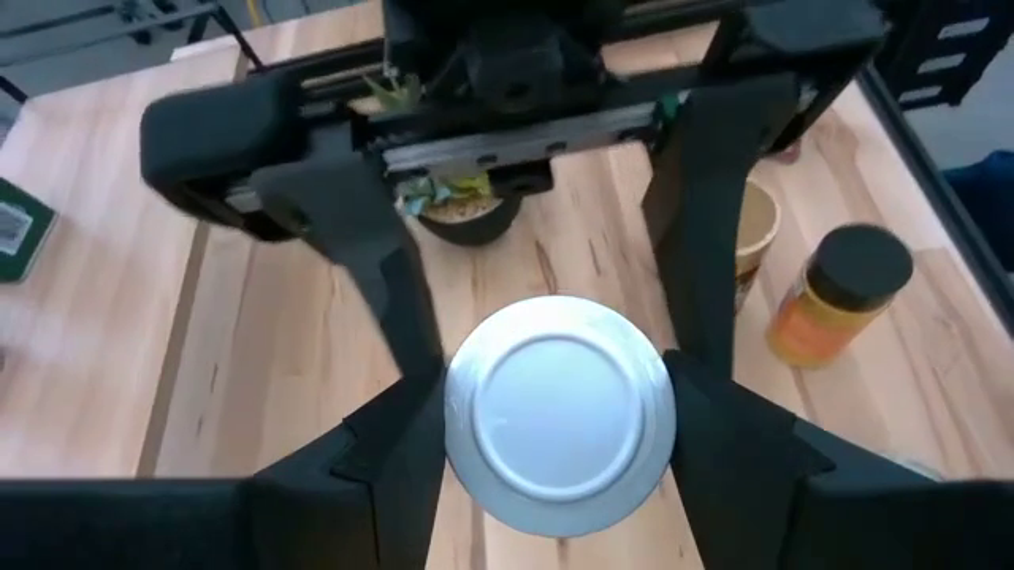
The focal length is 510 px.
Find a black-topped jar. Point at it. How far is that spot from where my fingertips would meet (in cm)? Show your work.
Where the fingertips would meet: pixel (558, 380), depth: about 11.0 cm
Black-topped jar: pixel (857, 269), depth: about 26.4 cm
Forward = object depth - fingertip depth = 26.4 - 11.0 = 15.4 cm
Right of the fingertips: about 17.0 cm
Down from the fingertips: about -3.0 cm
Total distance = sqrt(forward^2 + right^2 + down^2) = sqrt(15.4^2 + 17.0^2 + (-3.0)^2) = 23.1 cm
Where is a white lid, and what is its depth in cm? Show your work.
Position in the image: (558, 401)
Edges: (560, 296), (560, 535)
Apparent size = 535 - 296 = 239 px
Physical size: about 4.4 cm
Distance = focal length * physical size / apparent size = 510 * 4.4 / 239 = 9.4 cm
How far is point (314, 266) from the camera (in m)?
0.474
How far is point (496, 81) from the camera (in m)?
0.129
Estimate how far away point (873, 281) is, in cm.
25.9
